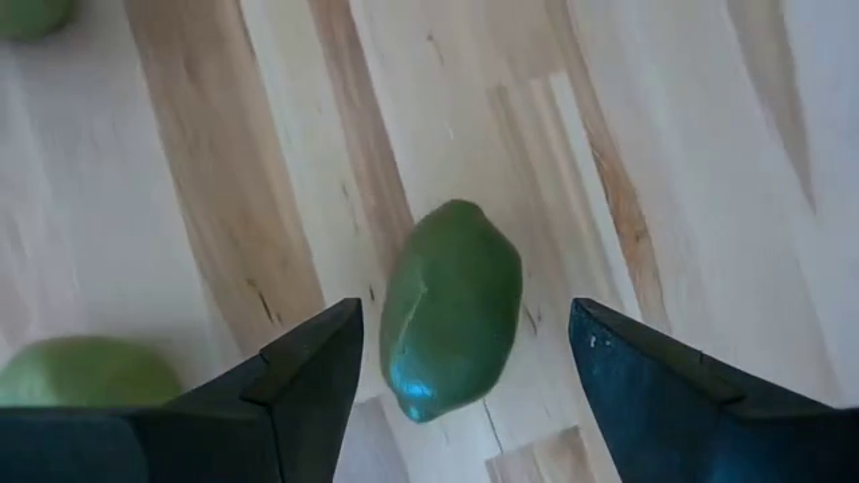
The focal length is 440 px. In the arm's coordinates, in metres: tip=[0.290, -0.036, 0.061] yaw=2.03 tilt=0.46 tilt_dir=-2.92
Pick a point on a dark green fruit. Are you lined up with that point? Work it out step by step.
Dark green fruit: at (454, 286)
Where the gripper would land: (455, 314)
Error right in the picture ≈ 0.000 m
Error up in the picture ≈ 0.009 m
Picture right, in the arm's axes = (cos(yaw), sin(yaw)) = (cos(2.03), sin(2.03)) = (-0.443, 0.896)
Picture up, in the arm's axes = (-sin(yaw), cos(yaw)) = (-0.896, -0.443)
Move = error right · picture right + error up · picture up = 0.000 · (-0.443, 0.896) + 0.009 · (-0.896, -0.443) = (-0.008, -0.004) m
New position = tip + move = (0.290, -0.036) + (-0.008, -0.004) = (0.282, -0.040) m
Distance to move = √((-0.008)² + (-0.004)²) = 0.009 m
Lined up (within 0.02 m)? 0.009 < 0.02, so yes
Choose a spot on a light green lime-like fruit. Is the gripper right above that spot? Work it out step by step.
Light green lime-like fruit: at (70, 370)
Where the gripper would land: (455, 314)
Error right in the picture ≈ -0.119 m
Error up in the picture ≈ -0.017 m
Picture right, in the arm's axes = (cos(yaw), sin(yaw)) = (cos(2.03), sin(2.03)) = (-0.443, 0.896)
Picture up, in the arm's axes = (-sin(yaw), cos(yaw)) = (-0.896, -0.443)
Move = error right · picture right + error up · picture up = -0.119 · (-0.443, 0.896) + (-0.017) · (-0.896, -0.443) = (0.068, -0.099) m
New position = tip + move = (0.290, -0.036) + (0.068, -0.099) = (0.358, -0.135) m
Distance to move = √(0.068² + (-0.099)²) = 0.120 m
Lined up (within 0.02 m)? 0.120 ≥ 0.02, so no
